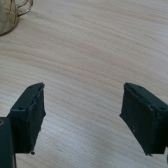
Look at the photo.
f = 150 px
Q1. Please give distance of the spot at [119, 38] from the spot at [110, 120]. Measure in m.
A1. Around 0.125 m.

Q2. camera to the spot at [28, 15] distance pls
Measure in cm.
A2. I'd say 23.8 cm.

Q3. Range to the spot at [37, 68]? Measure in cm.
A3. I'd estimate 17.9 cm.

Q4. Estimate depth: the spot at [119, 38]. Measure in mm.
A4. Depth: 221 mm.

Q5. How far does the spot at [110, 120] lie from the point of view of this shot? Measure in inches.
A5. 6.0 in from the camera.

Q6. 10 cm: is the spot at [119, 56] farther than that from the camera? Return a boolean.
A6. true

